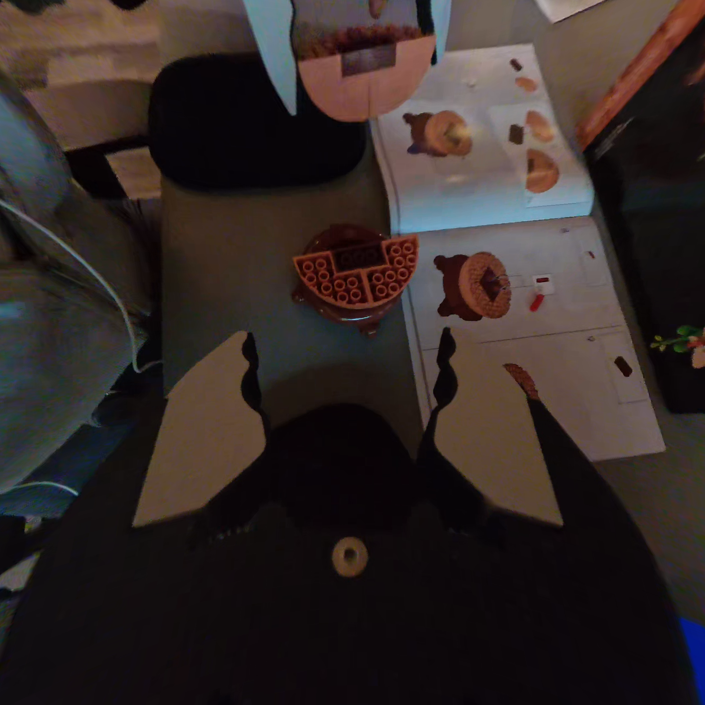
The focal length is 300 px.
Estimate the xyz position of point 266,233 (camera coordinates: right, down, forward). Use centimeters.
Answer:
(-7.2, -10.0, 24.7)

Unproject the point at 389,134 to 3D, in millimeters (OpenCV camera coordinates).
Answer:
(34, -199, 270)

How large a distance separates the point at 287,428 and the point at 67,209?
0.694 ft

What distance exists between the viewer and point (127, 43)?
1176 mm

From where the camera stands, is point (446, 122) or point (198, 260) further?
point (446, 122)

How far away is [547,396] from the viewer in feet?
0.737

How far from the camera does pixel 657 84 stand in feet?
0.684

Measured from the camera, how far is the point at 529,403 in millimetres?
85

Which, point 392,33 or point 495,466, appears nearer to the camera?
point 495,466

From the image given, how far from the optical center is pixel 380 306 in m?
0.205

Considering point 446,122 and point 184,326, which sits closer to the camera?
point 184,326

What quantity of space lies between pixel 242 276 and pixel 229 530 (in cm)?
20.9

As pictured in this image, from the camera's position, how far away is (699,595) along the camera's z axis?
0.199 m

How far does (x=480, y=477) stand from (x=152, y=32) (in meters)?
1.925

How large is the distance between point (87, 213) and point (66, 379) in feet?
0.398

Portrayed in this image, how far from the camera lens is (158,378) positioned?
269 mm

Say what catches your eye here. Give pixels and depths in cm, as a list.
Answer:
- dark box (648,209): 22.2 cm
- plastic bag (57,324): 17.4 cm
- grey table (228,248): 24.4 cm
- open instruction booklet (515,286): 24.3 cm

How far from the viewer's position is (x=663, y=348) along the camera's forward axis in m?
0.221
